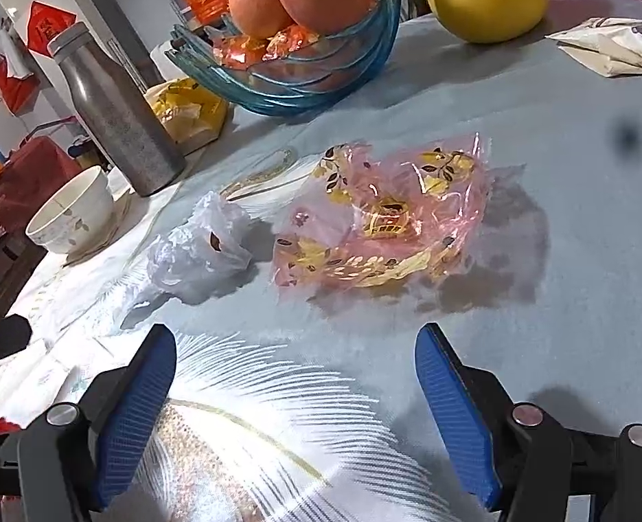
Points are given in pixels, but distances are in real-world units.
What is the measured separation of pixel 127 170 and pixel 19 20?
2.33m

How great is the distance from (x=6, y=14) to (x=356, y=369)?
3016 millimetres

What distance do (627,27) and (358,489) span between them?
1.130 feet

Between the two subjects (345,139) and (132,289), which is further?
(345,139)

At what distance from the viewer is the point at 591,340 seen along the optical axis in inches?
5.21

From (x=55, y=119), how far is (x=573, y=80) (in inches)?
119.76

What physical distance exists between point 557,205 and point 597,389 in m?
0.10

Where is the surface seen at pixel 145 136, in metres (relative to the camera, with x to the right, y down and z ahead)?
(-0.183, -0.128, 0.400)

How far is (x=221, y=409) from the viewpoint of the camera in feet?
0.60

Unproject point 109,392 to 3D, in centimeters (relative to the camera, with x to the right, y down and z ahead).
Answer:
(-4.8, 3.1, 8.5)

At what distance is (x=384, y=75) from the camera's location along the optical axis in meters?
0.39

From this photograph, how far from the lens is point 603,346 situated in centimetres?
12.8

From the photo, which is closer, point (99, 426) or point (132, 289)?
point (99, 426)

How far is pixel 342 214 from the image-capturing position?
214 mm

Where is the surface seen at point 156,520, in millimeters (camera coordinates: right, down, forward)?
(-70, 116, 151)

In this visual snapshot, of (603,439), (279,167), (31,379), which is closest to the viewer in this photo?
(603,439)

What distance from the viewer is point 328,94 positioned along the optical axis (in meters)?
0.37

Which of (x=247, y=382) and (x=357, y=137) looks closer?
(x=247, y=382)

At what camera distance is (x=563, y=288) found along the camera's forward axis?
0.503 feet

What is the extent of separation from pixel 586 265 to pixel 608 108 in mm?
134

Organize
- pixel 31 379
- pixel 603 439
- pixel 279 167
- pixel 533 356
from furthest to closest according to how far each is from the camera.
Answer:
pixel 279 167 > pixel 31 379 > pixel 533 356 > pixel 603 439

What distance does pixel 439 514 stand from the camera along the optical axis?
0.379 ft

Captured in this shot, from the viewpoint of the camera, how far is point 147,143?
403 millimetres
